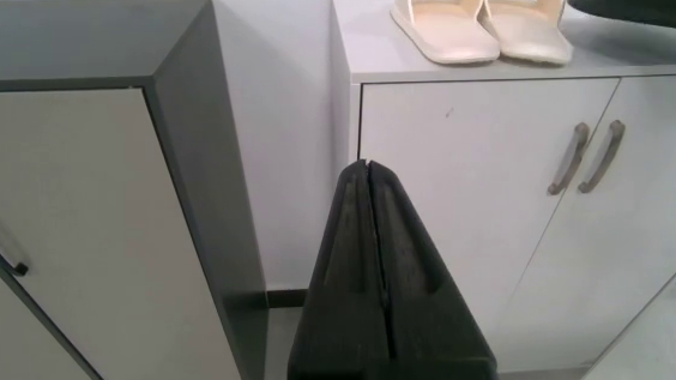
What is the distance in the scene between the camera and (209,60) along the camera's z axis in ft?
1.737

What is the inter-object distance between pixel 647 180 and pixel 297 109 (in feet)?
1.622

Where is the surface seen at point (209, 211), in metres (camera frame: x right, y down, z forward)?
(-0.165, 0.028, 0.498)

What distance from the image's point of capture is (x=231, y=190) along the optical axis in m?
0.618

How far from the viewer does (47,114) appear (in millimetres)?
356

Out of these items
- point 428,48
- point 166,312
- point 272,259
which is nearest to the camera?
point 428,48

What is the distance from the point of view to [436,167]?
43.7 centimetres

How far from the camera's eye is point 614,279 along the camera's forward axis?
1.945 ft

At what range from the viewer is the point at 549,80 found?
39.2 cm

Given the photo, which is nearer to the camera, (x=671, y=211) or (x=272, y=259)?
(x=671, y=211)

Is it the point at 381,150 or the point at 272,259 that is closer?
the point at 381,150

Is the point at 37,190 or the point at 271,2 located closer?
the point at 37,190

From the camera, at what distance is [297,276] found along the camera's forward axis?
2.899ft

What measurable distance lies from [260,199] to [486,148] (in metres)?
0.448

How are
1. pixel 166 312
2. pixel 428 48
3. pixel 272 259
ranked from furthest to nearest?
pixel 272 259, pixel 166 312, pixel 428 48

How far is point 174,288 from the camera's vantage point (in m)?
0.499

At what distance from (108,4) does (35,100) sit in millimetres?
238

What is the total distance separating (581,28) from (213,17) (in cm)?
47.9

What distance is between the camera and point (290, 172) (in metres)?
0.714

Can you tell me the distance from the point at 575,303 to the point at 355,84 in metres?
0.526

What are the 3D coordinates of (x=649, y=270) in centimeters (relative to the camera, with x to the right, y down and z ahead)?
(46.6, 12.0, 58.3)

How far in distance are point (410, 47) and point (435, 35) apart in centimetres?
2.8

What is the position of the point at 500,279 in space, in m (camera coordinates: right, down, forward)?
(0.233, 0.129, 0.561)
